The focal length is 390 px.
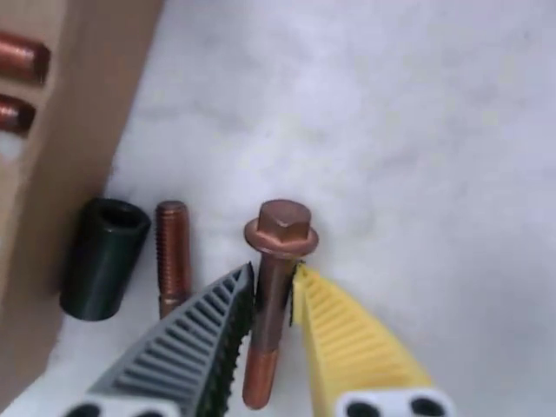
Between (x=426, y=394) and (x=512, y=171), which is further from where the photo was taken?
(x=512, y=171)

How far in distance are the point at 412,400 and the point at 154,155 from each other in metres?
0.10

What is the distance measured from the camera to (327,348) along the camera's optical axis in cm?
9.2

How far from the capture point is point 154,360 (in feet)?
0.29

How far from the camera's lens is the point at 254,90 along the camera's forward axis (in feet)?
0.38

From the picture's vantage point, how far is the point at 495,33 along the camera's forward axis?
0.323 ft

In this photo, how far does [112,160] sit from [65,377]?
10.9cm

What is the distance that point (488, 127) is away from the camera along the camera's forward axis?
4.13 inches

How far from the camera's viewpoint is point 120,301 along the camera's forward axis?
0.448 ft

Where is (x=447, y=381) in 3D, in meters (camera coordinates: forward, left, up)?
(0.130, -0.056, -0.057)

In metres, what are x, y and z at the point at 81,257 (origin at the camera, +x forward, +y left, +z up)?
(0.124, 0.062, -0.016)

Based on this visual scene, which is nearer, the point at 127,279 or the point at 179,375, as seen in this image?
the point at 179,375

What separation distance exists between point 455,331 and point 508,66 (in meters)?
0.08

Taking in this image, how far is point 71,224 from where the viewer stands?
0.401 ft

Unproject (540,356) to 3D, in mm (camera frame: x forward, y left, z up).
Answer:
(120, -80, -46)

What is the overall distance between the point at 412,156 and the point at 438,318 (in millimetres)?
52

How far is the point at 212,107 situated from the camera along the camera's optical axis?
0.12 m

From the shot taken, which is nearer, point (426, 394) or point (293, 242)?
point (426, 394)

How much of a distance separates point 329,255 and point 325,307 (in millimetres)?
26

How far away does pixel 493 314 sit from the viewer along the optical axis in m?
0.12

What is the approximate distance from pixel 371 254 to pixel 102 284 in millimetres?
86
